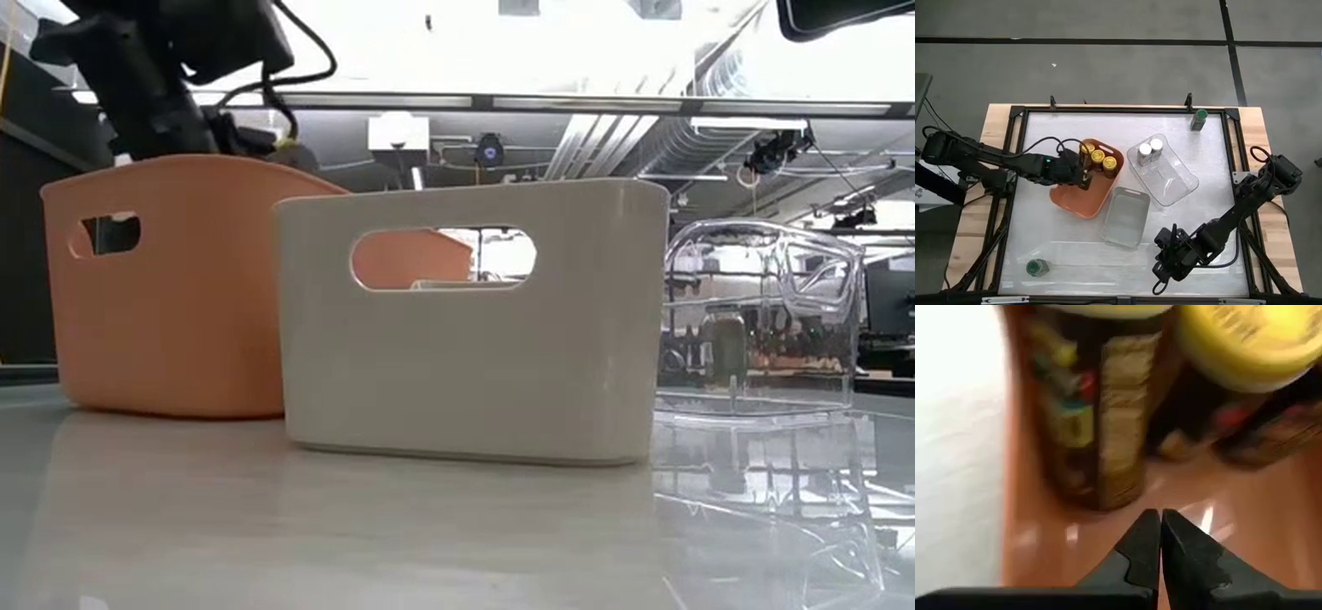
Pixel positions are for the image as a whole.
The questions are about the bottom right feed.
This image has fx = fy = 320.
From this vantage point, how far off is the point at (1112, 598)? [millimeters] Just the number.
34
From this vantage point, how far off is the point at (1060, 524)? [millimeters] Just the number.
171
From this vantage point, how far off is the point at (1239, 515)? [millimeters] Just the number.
194
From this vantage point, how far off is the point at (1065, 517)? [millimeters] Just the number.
175
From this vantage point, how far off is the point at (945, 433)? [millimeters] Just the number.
188
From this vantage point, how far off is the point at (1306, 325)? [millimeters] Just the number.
100
